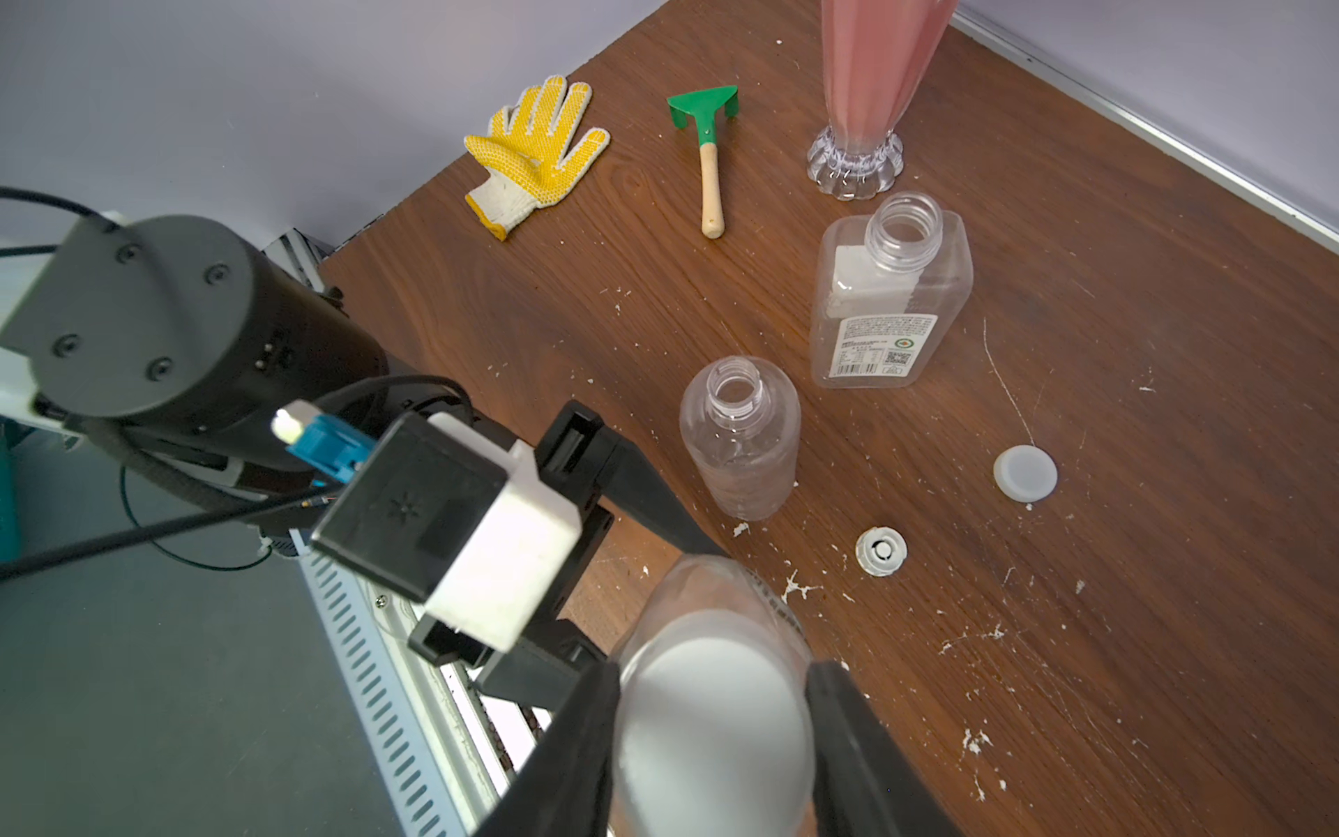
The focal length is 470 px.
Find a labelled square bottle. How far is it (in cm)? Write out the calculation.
Location: (887, 305)
Opposite edges: (817, 282), (966, 303)
Apparent size = sqrt((966 - 817)^2 + (303 - 282)^2) = 150 px
Actual size ≈ 9.5 cm
Distance from the camera = focal length * actual size / apparent size = 470 * 9.5 / 150 = 29.8 cm
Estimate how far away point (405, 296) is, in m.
0.500
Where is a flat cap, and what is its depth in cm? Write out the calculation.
Location: (1023, 472)
Opposite edges: (1000, 489), (1052, 458)
Apparent size = sqrt((1052 - 1000)^2 + (489 - 458)^2) = 61 px
Actual size ≈ 4.8 cm
Distance from the camera = focal length * actual size / apparent size = 470 * 4.8 / 61 = 37.0 cm
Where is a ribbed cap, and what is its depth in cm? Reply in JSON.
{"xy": [880, 552], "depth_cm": 34.9}
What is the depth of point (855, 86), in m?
0.382
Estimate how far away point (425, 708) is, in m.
0.368
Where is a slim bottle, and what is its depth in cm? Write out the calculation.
Location: (740, 441)
Opposite edges: (681, 433), (799, 443)
Apparent size = sqrt((799 - 681)^2 + (443 - 433)^2) = 118 px
Actual size ≈ 6.8 cm
Distance from the camera = focal length * actual size / apparent size = 470 * 6.8 / 118 = 27.1 cm
